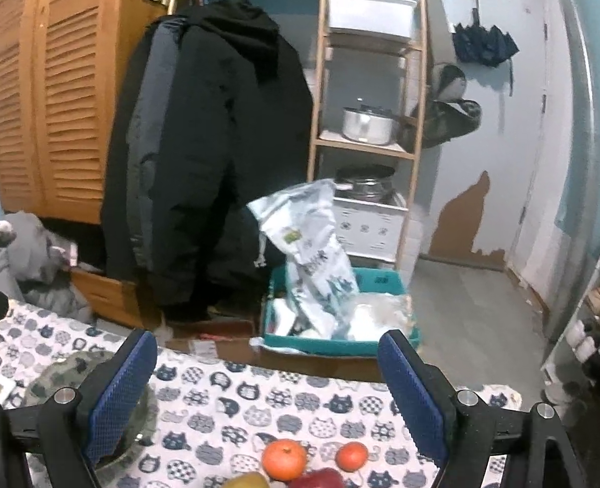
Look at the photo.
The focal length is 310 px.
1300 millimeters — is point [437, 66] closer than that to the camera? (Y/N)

Y.

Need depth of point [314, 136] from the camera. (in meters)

0.793 meters.

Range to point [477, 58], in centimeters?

114.3 centimeters.

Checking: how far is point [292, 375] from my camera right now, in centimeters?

48.7 centimeters.

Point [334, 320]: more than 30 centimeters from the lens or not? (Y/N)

Y.

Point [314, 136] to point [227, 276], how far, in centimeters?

43.7 centimeters.

